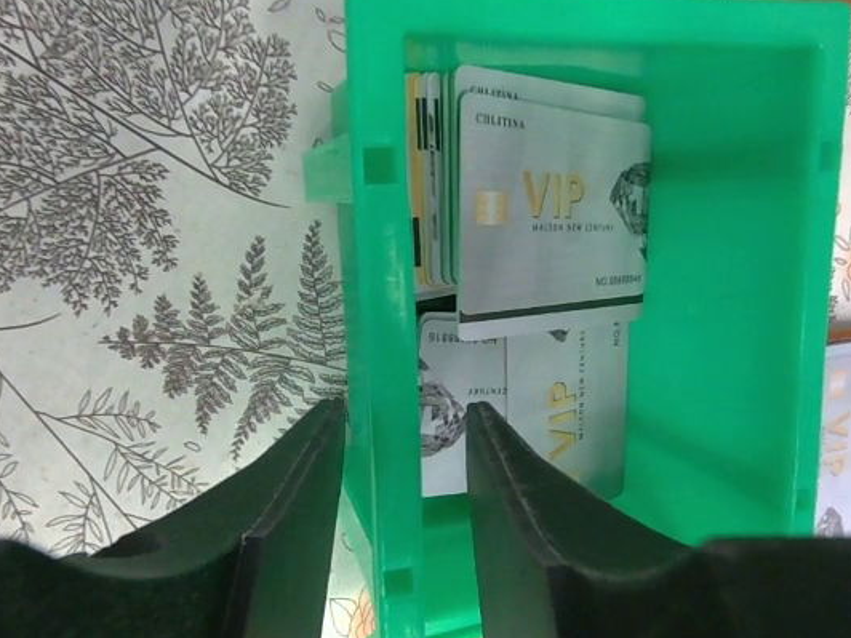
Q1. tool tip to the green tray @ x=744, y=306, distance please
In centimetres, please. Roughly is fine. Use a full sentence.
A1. The gap from the gripper tips to the green tray is around 10 centimetres.

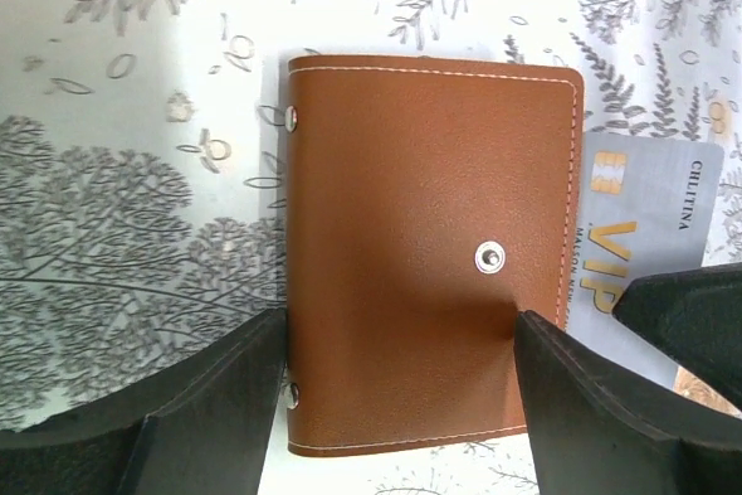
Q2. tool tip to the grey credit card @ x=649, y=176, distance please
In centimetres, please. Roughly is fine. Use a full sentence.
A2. The gap from the gripper tips to the grey credit card is around 8 centimetres.

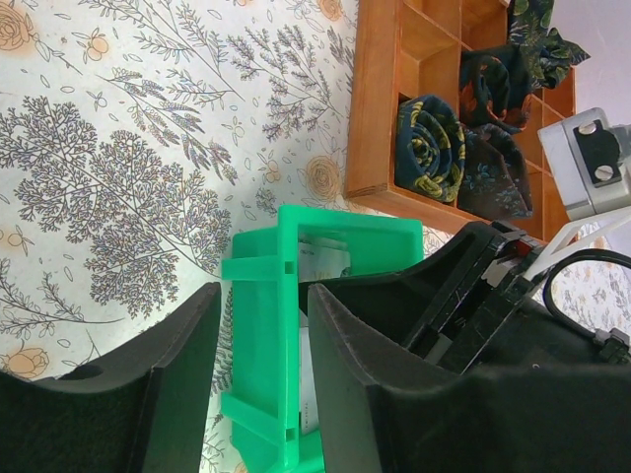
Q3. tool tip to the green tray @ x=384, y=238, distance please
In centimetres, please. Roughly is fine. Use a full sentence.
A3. The gap from the gripper tips to the green tray is around 17 centimetres.

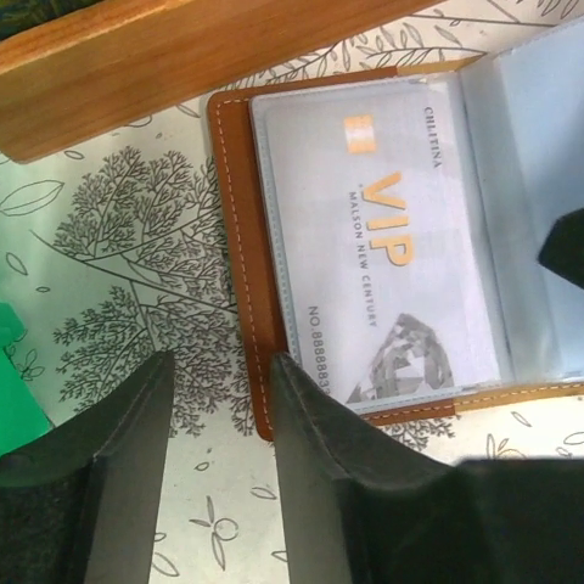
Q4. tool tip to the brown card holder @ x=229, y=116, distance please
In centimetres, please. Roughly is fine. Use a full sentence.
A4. The gap from the gripper tips to the brown card holder is around 7 centimetres.

